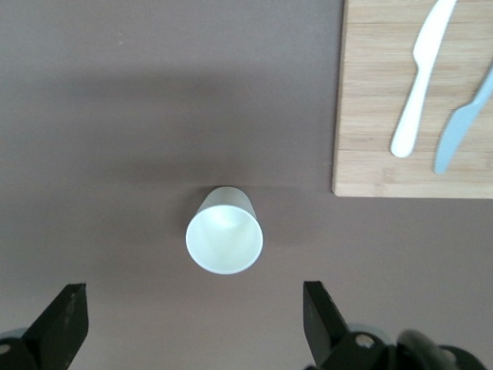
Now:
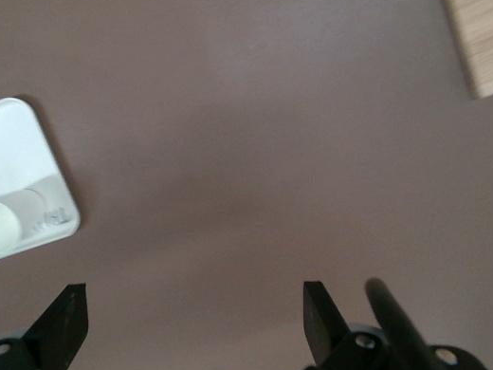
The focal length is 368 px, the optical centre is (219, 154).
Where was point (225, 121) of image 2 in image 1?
[66, 113]
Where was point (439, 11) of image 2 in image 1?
[329, 89]
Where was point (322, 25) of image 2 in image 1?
[205, 51]
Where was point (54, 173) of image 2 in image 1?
out of view
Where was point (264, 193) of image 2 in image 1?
[86, 204]
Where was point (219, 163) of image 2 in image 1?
[47, 155]
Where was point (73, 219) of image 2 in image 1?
out of view
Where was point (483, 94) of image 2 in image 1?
[338, 192]
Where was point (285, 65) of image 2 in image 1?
[151, 79]
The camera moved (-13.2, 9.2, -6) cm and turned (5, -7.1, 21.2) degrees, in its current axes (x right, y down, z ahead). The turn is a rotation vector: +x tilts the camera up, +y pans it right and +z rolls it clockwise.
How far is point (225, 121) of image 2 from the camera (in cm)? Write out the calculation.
Same point in image 1: (66, 113)
Lens distortion: small
Corrected for the turn = (66, 113) rotated by (-5, 7.1, -21.2) degrees = (118, 193)
Parallax in x = 118 - 225 = -107 px
Pixels from centre = 118 - 219 = -101 px
Depth = (focal length · move right - pixels from centre · move ahead) / parallax = (368 · (-13.2) - (-101) · (-6)) / (-107) = (-4857.6 - 606) / (-107) = -5463.6 / (-107) = 51.1 cm
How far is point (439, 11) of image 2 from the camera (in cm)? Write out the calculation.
Same point in image 1: (329, 89)
Lens distortion: small
Corrected for the turn = (329, 89) rotated by (-5, 7.1, -21.2) degrees = (351, 74)
Parallax in x = 351 - 439 = -88 px
Pixels from centre = 351 - 219 = 132 px
Depth = (focal length · move right - pixels from centre · move ahead) / parallax = (368 · (-13.2) - 132 · (-6)) / (-88) = (-4857.6 - (-792)) / (-88) = -4065.6 / (-88) = 46.2 cm
